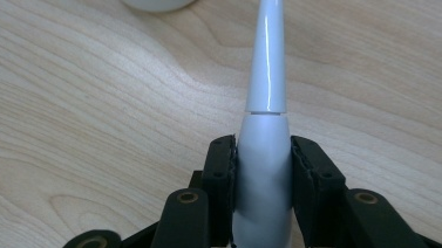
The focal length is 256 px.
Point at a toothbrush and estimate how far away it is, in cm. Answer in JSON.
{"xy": [266, 75], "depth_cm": 8.7}
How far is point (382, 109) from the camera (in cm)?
13.3
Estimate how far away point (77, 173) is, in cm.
13.8
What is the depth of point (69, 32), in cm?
14.8
